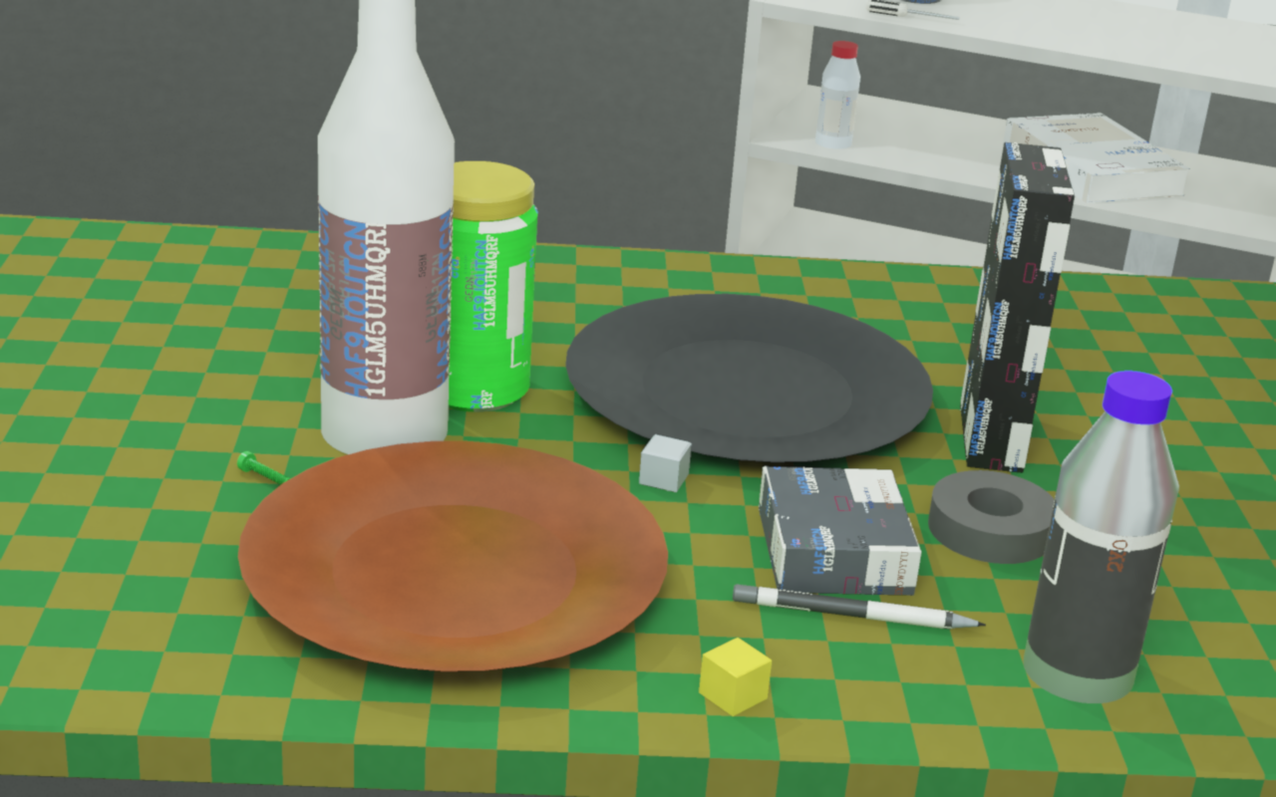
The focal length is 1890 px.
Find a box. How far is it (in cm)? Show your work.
Position in the image: (1015, 305)
Edge pixels: (989, 468), (1043, 146)
Size in pixels = sqrt((1043 - 989)^2 + (468 - 146)^2) = 326 px
True size: about 19.6 cm
Depth = focal length * true size / size in pixels = 1890 * 19.6 / 326 = 113.6 cm
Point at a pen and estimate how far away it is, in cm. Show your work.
Position in the image: (851, 608)
Edge pixels: (733, 592), (985, 624)
Size in pixels = sqrt((985 - 733)^2 + (624 - 592)^2) = 254 px
True size: about 13.3 cm
Depth = focal length * true size / size in pixels = 1890 * 13.3 / 254 = 99.0 cm
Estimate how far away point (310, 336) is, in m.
1.250
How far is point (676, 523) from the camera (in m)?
1.070
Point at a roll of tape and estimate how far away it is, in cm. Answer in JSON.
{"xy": [991, 516], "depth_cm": 106.3}
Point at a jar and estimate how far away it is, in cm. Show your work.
Position in the image: (490, 286)
Edge pixels: (490, 410), (496, 163)
Size in pixels = sqrt((496 - 490)^2 + (410 - 163)^2) = 247 px
True size: about 15.2 cm
Depth = focal length * true size / size in pixels = 1890 * 15.2 / 247 = 116.3 cm
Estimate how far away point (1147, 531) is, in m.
0.899
